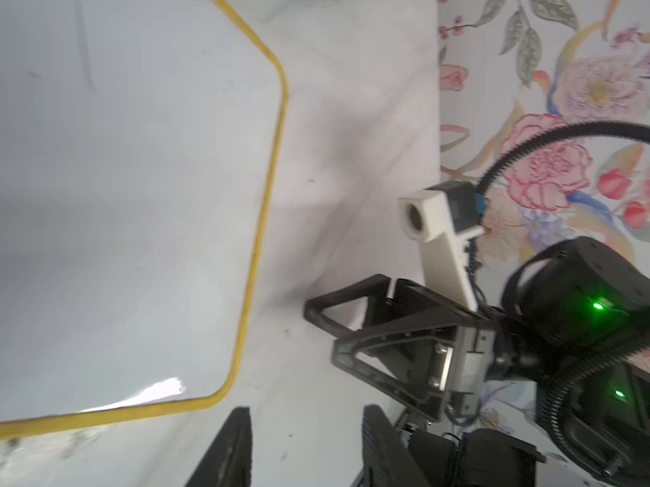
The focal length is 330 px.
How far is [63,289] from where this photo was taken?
12.6 cm

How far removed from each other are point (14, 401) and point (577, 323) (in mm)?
295

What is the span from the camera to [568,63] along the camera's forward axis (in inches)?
21.85

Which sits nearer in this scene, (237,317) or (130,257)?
(130,257)

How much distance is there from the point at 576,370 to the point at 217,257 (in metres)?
0.24

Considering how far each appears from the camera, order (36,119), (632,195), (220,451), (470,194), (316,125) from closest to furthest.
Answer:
(220,451) → (36,119) → (470,194) → (316,125) → (632,195)

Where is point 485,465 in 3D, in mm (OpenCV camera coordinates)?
(169, 220, 362)

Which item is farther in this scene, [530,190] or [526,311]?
[530,190]

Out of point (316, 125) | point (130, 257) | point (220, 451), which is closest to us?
point (220, 451)

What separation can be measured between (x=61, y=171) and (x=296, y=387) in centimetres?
20.4

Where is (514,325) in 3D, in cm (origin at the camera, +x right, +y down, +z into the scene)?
(13.7, 5.6, 25.0)

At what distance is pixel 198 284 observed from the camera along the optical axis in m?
0.18

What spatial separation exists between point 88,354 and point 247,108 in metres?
0.15

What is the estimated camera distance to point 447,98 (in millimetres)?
658

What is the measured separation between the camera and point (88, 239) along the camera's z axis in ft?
0.44

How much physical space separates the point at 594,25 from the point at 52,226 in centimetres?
73.5

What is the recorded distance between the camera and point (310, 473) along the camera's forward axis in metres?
0.28

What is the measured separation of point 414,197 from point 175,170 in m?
0.15

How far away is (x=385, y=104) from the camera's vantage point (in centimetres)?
39.2

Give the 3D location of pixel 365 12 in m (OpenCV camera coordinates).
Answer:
(0.042, -0.228, 0.347)

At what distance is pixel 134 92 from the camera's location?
5.80 inches

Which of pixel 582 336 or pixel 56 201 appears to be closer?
pixel 56 201

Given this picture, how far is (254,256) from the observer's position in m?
0.21
